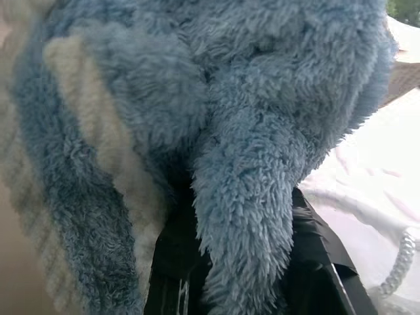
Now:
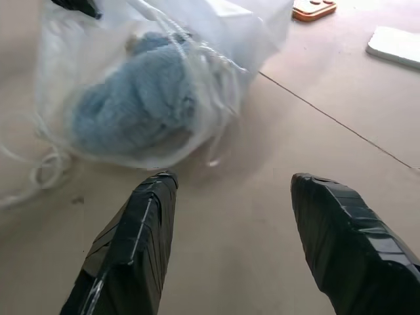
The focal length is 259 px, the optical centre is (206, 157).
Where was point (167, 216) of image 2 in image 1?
on the gripper
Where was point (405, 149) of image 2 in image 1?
out of view
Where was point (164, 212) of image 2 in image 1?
on the gripper
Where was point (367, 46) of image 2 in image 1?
out of view
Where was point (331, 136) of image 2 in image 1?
out of view
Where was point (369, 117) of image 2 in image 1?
out of view
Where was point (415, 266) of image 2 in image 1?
on the gripper
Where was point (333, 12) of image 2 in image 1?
out of view
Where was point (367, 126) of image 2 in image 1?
out of view
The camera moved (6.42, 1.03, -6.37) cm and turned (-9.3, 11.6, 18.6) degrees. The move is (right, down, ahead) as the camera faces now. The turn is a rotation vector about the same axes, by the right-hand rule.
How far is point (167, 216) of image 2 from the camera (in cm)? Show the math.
Same point in image 1: it moves with the camera, so can't triangulate
Estimated depth ≈ 7.8 cm
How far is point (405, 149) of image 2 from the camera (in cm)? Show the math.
Same point in image 1: out of view, so can't triangulate
Estimated depth ≈ 20.0 cm
